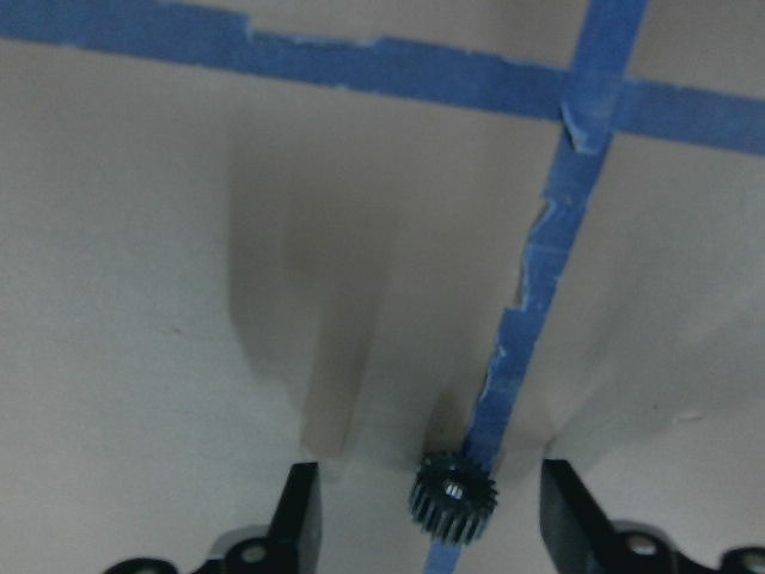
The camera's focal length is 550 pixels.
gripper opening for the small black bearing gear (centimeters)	2
